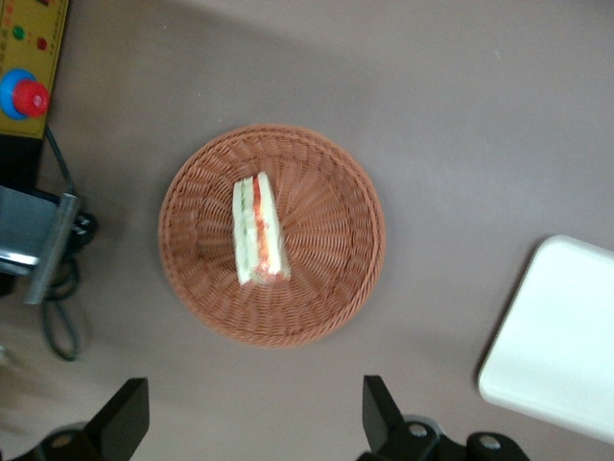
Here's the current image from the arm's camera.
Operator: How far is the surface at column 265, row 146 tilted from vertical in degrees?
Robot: 37°
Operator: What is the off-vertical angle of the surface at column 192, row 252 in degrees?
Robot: 41°
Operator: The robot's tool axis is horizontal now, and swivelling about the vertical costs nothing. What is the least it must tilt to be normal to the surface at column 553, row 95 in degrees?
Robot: 90°
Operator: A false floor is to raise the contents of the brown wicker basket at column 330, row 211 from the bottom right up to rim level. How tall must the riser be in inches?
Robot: 1.6 inches
